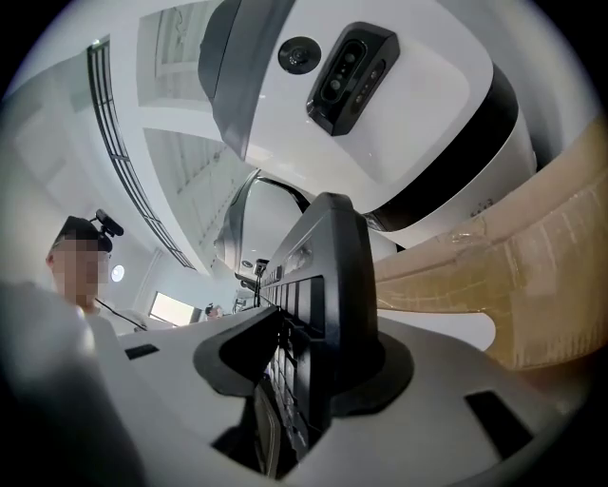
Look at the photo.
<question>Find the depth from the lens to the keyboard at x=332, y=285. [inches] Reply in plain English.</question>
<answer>It's roughly 2.8 inches from the lens.</answer>
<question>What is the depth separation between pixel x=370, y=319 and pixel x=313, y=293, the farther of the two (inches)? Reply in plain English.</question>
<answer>by 0.9 inches</answer>
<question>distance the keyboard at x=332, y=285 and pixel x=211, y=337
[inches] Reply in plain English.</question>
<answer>Best guess: 3.2 inches.</answer>
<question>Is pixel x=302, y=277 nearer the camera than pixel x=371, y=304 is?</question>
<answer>nope</answer>
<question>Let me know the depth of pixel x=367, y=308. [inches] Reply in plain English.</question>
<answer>I'd estimate 2.6 inches.</answer>
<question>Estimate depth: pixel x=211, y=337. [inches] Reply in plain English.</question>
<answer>I'd say 2.7 inches.</answer>
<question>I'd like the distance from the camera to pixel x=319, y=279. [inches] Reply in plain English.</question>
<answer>I'd say 3.3 inches.</answer>
